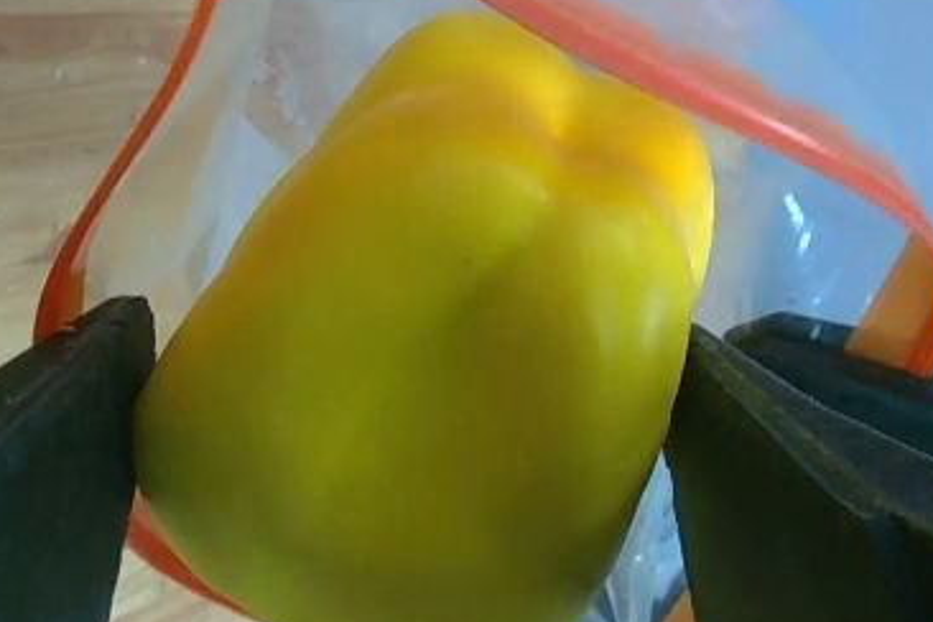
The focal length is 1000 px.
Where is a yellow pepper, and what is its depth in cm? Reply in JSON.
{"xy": [404, 416], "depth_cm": 11.9}
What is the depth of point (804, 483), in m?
0.094
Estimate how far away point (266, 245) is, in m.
0.122
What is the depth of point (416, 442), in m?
0.119
